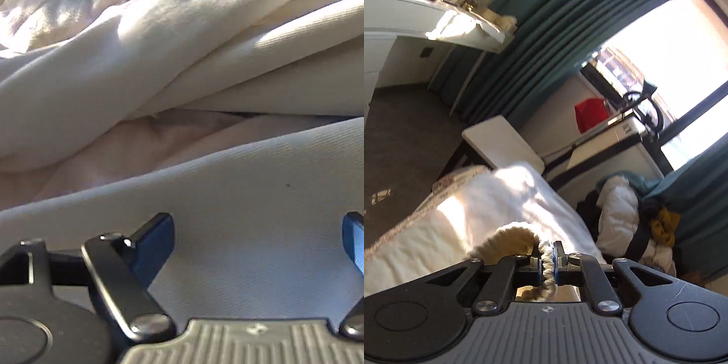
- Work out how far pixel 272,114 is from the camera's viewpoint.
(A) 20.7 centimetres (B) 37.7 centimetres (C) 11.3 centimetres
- A
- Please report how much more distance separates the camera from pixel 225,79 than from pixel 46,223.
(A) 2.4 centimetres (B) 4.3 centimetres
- B
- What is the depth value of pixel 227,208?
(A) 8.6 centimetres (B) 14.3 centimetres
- B
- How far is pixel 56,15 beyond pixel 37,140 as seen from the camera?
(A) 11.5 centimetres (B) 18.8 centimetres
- A
